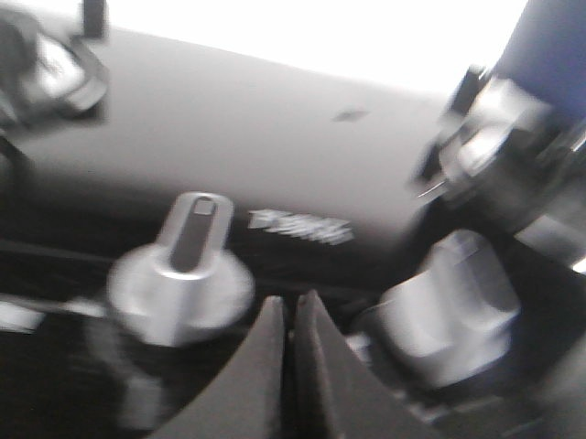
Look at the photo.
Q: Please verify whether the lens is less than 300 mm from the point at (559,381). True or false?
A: true
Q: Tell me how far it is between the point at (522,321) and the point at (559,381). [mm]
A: 33
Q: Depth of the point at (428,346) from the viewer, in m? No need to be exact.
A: 0.16
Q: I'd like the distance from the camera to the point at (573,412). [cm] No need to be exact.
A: 18
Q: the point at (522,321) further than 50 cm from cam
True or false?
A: false
